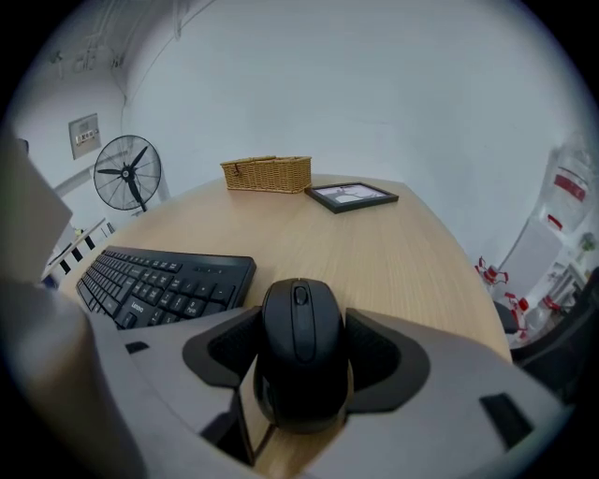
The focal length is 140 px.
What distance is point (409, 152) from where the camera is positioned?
1.404ft

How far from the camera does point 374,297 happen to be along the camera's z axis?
126mm

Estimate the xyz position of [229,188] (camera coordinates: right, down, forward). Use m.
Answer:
(-0.262, -0.185, 0.461)

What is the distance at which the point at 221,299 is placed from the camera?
0.102 metres

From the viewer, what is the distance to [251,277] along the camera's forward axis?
132 mm

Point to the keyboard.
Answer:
(159,282)

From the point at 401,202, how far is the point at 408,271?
25.7 cm

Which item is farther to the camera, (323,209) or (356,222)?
(323,209)

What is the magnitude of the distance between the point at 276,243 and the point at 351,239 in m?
0.111

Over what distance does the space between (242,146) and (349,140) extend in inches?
21.60

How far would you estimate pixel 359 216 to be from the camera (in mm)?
260

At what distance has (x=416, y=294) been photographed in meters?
0.121

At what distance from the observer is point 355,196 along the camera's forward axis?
318 mm

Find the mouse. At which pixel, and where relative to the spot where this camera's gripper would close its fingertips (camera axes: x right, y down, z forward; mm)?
[300, 336], offset (6, 11, -24)

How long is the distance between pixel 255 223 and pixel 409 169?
24.38 inches

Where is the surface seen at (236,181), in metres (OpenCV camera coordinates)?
(-0.222, -0.194, 0.430)

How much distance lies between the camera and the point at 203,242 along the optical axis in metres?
0.216

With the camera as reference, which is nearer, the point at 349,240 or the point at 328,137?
the point at 349,240

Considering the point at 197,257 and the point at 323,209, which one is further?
the point at 323,209
